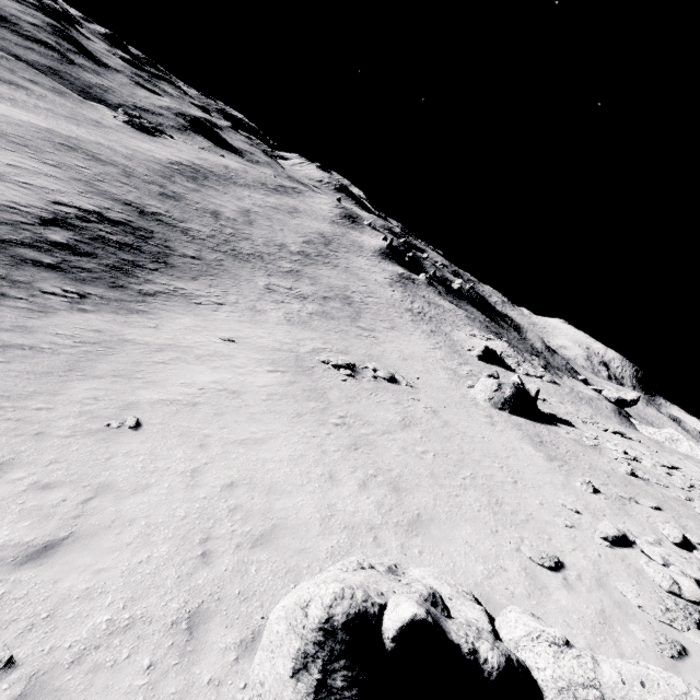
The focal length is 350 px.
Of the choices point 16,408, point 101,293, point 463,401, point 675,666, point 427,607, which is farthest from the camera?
point 463,401

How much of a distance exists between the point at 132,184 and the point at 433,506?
53908 mm

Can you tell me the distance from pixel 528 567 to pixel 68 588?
426 inches

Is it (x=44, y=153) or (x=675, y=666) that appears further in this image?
(x=44, y=153)

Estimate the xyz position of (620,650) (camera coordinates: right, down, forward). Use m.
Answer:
(6.09, 6.76, 7.88)

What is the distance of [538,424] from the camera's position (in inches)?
985

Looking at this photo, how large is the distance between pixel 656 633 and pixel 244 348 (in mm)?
20500

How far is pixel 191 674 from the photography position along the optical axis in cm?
556

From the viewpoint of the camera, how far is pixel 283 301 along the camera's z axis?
38250mm

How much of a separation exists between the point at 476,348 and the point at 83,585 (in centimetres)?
5188

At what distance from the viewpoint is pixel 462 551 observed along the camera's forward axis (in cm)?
968

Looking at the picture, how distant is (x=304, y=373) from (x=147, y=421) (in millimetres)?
10095

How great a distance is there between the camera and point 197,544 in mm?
7812

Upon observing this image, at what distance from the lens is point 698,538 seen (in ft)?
44.5

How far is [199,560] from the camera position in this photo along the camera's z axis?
24.4ft

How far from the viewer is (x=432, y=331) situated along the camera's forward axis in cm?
5381

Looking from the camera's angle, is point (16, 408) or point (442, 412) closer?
point (16, 408)

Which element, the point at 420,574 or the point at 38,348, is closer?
the point at 420,574

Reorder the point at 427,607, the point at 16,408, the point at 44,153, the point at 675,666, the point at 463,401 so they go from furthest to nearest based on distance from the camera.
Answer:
1. the point at 44,153
2. the point at 463,401
3. the point at 16,408
4. the point at 675,666
5. the point at 427,607

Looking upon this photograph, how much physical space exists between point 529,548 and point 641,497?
10.4m

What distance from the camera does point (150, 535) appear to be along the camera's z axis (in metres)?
7.70

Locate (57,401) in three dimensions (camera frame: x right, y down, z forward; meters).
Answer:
(-9.27, 1.65, 11.09)

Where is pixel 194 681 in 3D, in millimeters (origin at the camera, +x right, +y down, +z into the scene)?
(-2439, 5194, 5477)
